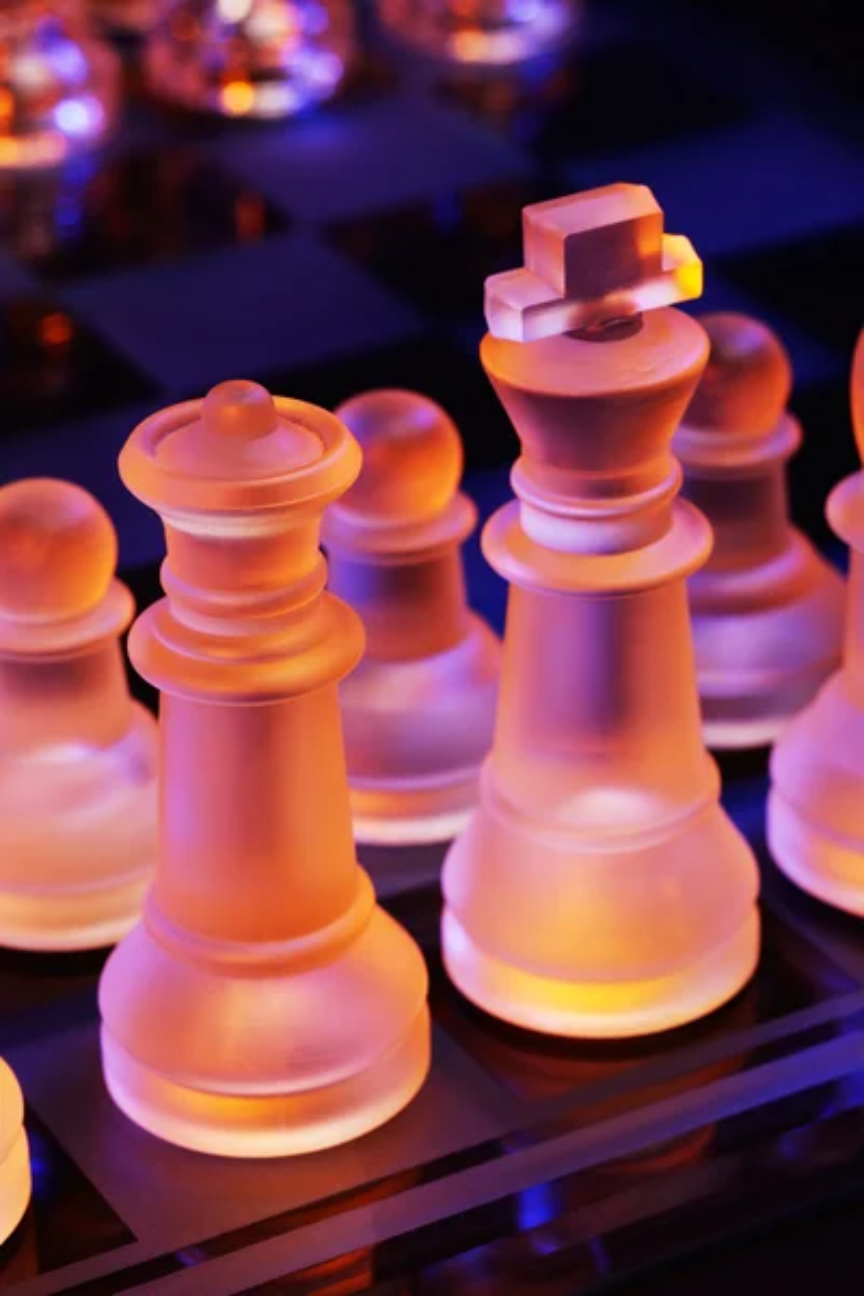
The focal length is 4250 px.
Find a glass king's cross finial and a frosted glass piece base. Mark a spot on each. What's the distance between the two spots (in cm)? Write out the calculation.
Glass king's cross finial: at (592, 264), depth ≈ 31.3 cm
Frosted glass piece base: at (264, 1033), depth ≈ 32.7 cm
Gap across the image ≈ 6.3 cm
Depth gap = 32.7 − 31.3 = 1.4 cm
Straight-line distance = √(gap across the image² + depth gap²) = √(6.3² + 1.4²) = 6.5 cm
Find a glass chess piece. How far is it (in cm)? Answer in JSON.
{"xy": [599, 657], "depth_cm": 33.2}
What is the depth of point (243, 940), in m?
0.33
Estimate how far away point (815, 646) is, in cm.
38.5
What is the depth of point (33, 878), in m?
0.35
